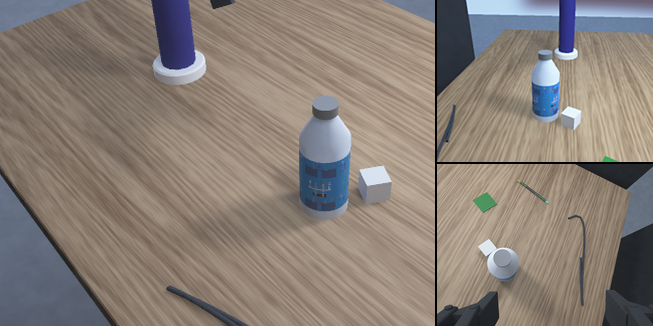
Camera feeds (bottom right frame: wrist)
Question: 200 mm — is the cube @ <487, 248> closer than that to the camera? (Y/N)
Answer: N

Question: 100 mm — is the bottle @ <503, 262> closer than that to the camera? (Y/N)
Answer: N

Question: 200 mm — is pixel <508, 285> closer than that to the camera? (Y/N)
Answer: N

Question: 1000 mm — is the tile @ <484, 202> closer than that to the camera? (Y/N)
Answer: Y

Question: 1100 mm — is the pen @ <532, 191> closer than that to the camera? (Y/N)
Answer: Y

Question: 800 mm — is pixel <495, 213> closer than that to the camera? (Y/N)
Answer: Y

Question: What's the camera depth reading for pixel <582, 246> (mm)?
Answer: 480 mm

